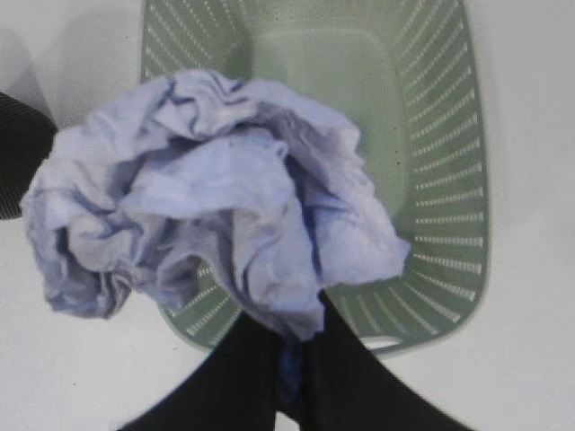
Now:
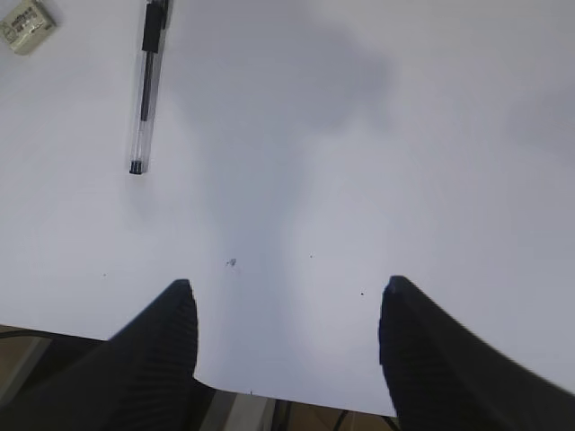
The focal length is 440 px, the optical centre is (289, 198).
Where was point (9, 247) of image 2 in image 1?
out of view
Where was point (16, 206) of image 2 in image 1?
out of view
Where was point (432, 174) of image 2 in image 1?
out of view
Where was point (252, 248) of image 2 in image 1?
out of view
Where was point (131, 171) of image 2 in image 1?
out of view
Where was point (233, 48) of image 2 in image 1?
out of view
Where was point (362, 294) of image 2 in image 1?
out of view
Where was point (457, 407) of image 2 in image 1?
on the gripper
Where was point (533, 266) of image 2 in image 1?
out of view
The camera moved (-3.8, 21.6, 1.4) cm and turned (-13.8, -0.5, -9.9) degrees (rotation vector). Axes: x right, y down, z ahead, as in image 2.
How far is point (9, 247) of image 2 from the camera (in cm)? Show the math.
Match in image 1: out of view, so can't triangulate
Depth by eye ~ 32.4 cm
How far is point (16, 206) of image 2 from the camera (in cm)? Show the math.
Match in image 1: out of view, so can't triangulate
Depth by eye ~ 32.0 cm
